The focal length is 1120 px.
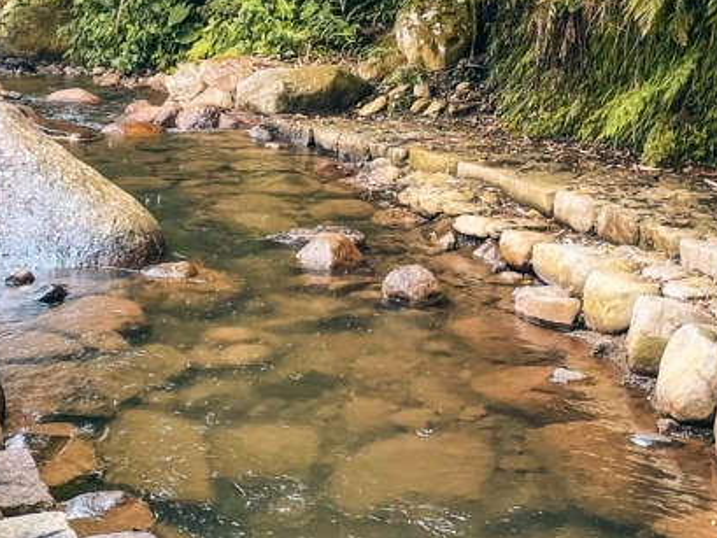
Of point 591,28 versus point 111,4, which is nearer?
point 591,28

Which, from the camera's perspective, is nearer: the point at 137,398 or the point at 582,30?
the point at 137,398

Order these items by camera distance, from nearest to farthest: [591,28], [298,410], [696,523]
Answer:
[696,523] → [298,410] → [591,28]

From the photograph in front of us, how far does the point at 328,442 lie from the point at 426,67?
5784 mm

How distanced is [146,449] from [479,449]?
122 cm

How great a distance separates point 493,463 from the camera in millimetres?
4161

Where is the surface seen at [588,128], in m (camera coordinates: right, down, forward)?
(1.50, -0.94, 7.48)

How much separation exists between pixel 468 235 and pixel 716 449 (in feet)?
8.50

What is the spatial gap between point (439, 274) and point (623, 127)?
169 centimetres

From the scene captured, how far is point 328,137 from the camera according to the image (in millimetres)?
9134

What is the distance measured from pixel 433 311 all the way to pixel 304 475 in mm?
1755

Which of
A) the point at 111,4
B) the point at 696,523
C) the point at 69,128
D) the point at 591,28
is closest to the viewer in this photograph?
the point at 696,523

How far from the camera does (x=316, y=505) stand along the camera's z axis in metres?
3.85

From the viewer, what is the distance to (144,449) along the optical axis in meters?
4.17

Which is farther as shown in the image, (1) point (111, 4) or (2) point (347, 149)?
(1) point (111, 4)

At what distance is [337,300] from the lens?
575 cm

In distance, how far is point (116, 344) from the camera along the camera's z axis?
5086mm

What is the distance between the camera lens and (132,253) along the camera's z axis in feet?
20.4

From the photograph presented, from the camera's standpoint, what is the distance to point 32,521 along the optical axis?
9.95ft

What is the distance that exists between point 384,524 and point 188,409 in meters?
1.11

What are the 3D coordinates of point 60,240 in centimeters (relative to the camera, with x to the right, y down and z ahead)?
(-167, -16, 619)

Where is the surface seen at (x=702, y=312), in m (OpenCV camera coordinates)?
(1.39, 0.16, 4.73)

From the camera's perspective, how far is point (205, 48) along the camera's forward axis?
494 inches
